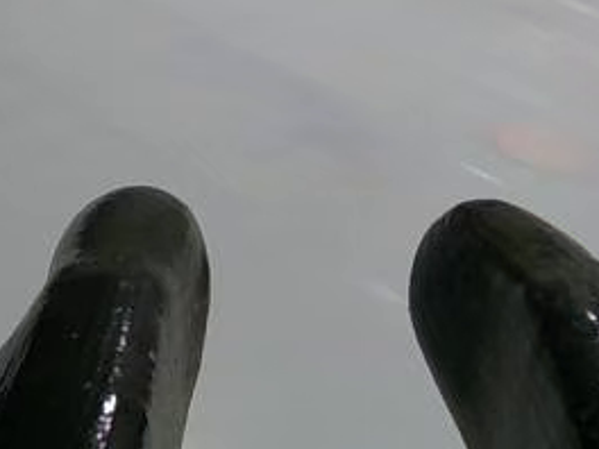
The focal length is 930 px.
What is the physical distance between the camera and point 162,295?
2.93 inches

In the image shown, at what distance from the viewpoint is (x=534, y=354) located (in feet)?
0.25

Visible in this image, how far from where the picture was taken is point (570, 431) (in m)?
0.07

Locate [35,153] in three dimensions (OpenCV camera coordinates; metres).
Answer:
(-0.091, -0.025, 0.314)

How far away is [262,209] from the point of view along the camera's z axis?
317 mm

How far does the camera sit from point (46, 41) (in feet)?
1.31

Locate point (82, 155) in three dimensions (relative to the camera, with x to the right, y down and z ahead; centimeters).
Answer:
(-7.5, -2.4, 32.0)

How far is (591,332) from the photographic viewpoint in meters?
0.07

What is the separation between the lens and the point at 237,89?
1.318ft

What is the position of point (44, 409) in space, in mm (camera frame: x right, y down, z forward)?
(-17, 12, 62)

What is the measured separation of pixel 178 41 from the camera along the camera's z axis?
1.429 ft

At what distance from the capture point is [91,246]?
3.21 inches
